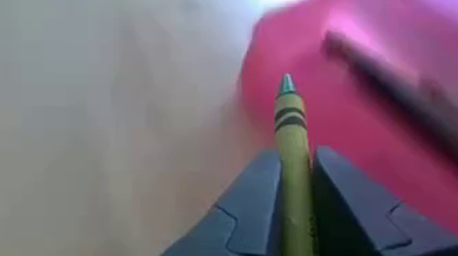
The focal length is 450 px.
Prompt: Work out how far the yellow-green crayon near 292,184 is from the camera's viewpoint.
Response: That's 94 mm.

